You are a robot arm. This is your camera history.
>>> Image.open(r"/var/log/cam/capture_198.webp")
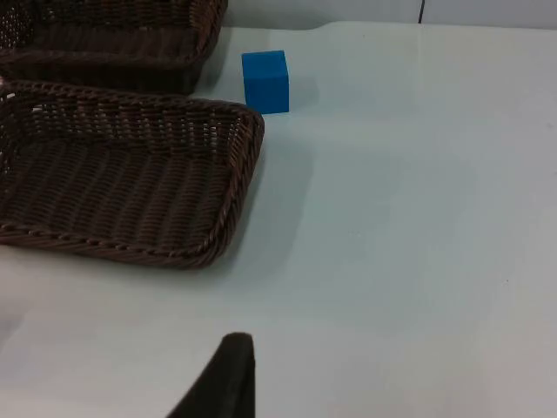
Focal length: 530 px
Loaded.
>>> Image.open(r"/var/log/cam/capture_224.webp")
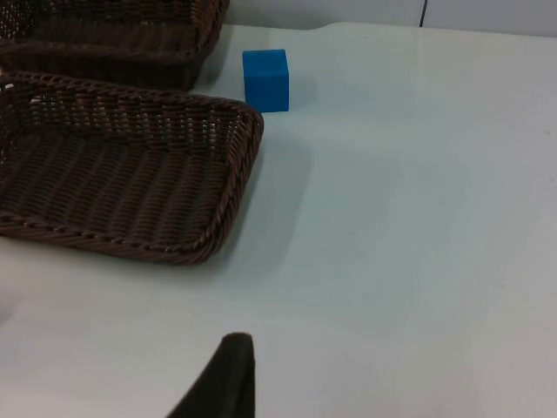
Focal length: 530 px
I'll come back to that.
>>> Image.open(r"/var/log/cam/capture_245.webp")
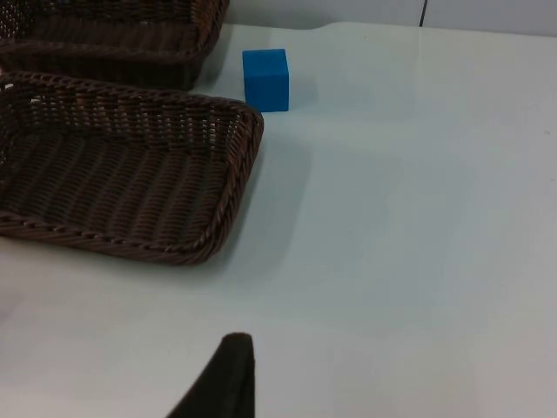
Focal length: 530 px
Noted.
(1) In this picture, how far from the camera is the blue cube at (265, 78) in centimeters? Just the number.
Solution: 57.1
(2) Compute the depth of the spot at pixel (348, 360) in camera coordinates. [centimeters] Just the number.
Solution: 40.9
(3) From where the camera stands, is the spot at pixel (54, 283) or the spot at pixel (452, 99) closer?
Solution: spot at pixel (54, 283)
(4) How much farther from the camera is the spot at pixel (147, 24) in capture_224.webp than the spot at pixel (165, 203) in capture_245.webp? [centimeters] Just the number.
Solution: 19.3
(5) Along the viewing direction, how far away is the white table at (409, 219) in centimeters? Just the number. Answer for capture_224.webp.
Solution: 50.2
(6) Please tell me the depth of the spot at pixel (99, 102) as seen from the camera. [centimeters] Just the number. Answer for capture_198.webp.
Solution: 53.4
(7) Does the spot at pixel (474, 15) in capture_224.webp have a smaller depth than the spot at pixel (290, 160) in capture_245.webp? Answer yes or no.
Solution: no
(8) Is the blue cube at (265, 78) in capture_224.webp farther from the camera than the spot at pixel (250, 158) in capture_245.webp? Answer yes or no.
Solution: yes
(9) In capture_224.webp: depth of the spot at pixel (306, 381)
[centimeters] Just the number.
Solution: 39.9
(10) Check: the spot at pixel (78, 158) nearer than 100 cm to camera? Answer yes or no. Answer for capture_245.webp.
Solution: yes
